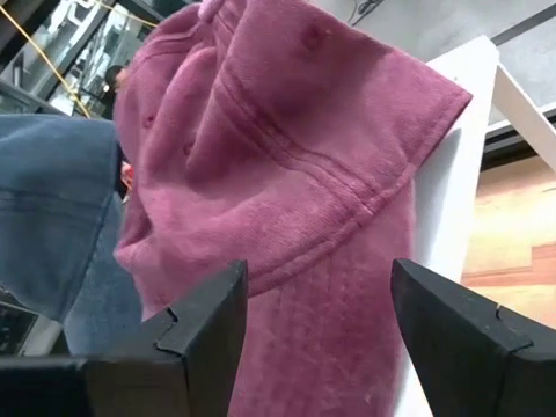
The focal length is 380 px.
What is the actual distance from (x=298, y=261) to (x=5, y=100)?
403.6cm

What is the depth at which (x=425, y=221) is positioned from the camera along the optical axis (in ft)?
0.451

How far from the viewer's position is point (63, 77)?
11.498 ft

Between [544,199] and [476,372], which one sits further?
[544,199]

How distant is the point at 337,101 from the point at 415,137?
3.3cm

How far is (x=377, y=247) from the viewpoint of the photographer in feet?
0.406

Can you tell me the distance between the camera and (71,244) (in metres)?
0.231

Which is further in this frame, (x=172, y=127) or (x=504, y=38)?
(x=504, y=38)

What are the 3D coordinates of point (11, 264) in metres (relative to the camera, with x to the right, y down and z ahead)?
(-0.156, 0.033, 0.223)

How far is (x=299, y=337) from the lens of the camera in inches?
4.76

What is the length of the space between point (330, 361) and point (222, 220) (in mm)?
59

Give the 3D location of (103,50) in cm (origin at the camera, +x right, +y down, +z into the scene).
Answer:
(-171.0, -155.3, 372.6)

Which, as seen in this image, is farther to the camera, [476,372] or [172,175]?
[172,175]

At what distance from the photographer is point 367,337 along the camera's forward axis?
0.397 feet

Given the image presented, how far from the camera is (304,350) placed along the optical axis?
0.121 metres

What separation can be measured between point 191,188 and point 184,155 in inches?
0.57

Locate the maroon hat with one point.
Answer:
(283, 174)

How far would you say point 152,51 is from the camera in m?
0.179
